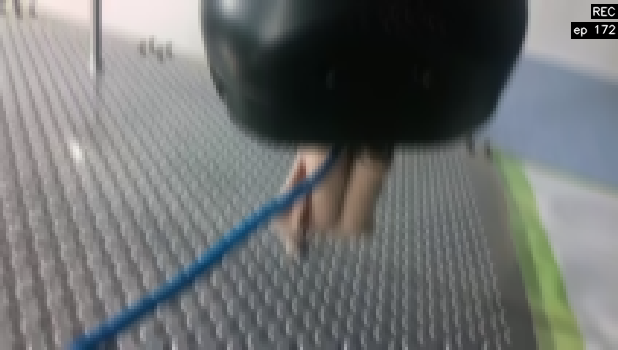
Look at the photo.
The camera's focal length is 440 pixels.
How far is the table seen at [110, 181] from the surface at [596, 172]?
around 71.5 cm
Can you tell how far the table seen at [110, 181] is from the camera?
around 38.4 cm
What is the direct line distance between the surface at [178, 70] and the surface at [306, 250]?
around 41.4 cm
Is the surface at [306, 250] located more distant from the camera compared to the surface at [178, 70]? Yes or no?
no
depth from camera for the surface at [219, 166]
around 44.8 cm
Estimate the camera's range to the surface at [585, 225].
around 53.7 cm
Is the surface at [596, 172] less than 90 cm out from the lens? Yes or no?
yes
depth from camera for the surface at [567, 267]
around 44.1 cm
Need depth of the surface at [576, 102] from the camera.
around 90.7 cm
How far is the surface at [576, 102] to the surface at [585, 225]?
around 47.9 cm
